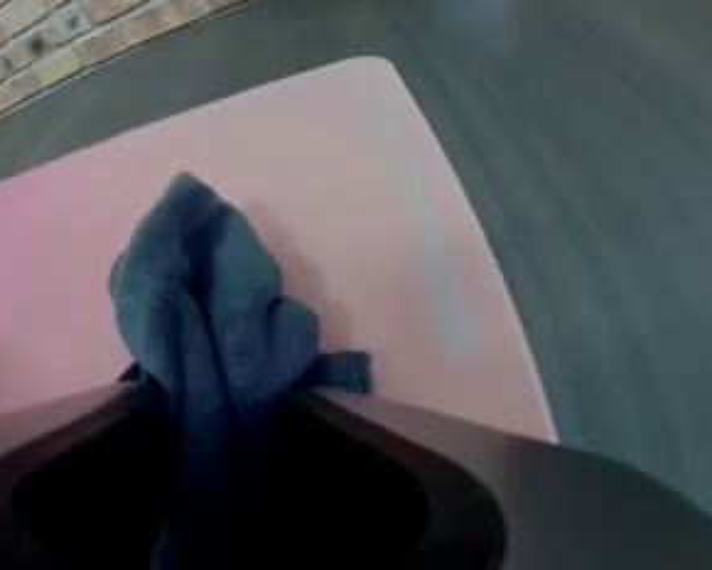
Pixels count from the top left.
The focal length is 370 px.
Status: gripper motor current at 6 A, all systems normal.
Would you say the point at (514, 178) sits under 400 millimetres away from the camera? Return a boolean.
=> true
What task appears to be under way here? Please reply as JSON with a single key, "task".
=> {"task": "handling a piece of fabric over a pink surface"}
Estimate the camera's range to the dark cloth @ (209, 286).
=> 109 millimetres
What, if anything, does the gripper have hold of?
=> A dark blue-grey cloth
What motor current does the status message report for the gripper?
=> The reported gripper motor current is 6 A.
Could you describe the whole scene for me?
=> A dark gripper is seen from above, with a bunched-up blue-grey piece of fabric between its jaws. Beneath it is a flat pink surface with rounded corners, set against a grey, streaky background. A bit of brick-patterned surface shows in the top left corner.
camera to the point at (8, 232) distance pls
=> 216 millimetres
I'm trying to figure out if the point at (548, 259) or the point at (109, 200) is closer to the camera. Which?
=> the point at (548, 259)
